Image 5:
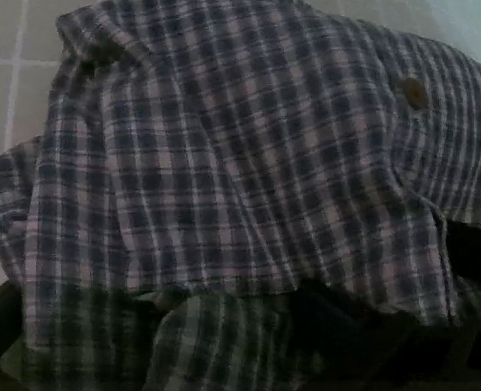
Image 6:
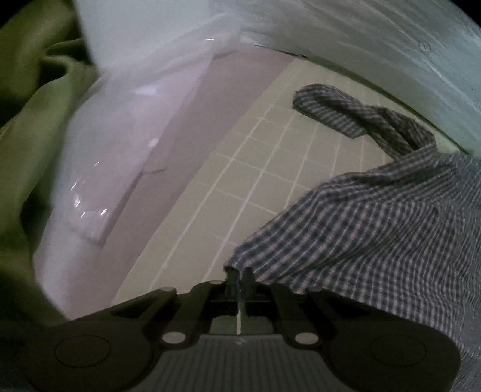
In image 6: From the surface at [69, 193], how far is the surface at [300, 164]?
about 11.7 inches
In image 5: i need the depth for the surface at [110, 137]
about 5.6 inches
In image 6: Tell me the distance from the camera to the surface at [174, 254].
about 7.9 inches
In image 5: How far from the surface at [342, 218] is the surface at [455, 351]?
about 3.3 inches
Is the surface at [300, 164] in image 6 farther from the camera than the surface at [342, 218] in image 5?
yes
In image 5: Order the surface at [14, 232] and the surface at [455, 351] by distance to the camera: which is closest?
the surface at [455, 351]
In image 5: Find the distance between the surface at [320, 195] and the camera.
about 6.3 inches
